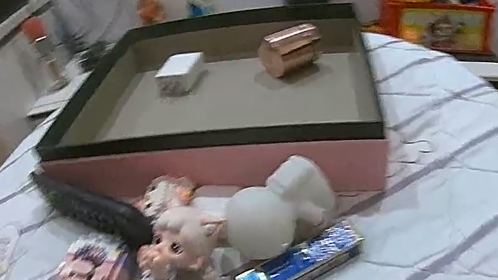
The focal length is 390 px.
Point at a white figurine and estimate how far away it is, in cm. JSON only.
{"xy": [281, 212], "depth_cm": 22.7}
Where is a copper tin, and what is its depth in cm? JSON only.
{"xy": [284, 51], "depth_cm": 36.5}
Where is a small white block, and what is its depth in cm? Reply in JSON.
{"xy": [180, 73], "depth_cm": 38.7}
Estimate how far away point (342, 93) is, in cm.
35.9
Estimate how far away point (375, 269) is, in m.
0.230
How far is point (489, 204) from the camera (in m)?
0.247
